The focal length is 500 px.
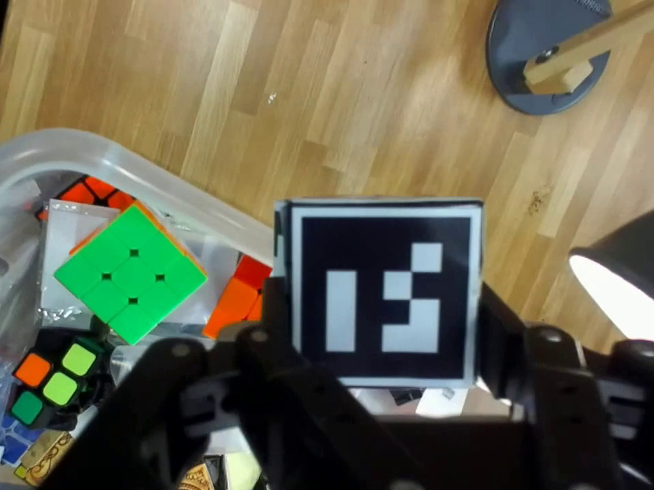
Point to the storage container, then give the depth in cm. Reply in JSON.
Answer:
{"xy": [189, 198], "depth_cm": 21.0}

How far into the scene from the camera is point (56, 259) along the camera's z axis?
0.930 feet

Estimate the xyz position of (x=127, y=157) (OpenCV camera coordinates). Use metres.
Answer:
(-0.081, -0.036, 0.197)

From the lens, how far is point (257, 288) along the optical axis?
0.28 metres

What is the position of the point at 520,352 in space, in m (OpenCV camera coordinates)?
(0.049, 0.028, 0.132)

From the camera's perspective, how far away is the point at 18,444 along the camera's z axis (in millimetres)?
315

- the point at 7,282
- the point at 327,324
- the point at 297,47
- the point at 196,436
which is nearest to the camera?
the point at 196,436

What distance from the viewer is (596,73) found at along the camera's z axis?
580 millimetres

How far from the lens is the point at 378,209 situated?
0.473 feet

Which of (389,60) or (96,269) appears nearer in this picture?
(96,269)

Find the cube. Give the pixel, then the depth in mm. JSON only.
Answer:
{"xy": [385, 295], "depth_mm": 149}

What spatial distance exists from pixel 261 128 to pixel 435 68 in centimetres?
19.2

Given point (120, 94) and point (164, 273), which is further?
point (120, 94)

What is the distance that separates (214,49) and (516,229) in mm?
401

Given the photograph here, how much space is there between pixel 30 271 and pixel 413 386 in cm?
23.3

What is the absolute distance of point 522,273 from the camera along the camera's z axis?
0.64 meters

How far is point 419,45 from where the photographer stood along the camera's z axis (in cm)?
51.7

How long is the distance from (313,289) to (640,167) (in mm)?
638

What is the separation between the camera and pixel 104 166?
19.1 cm
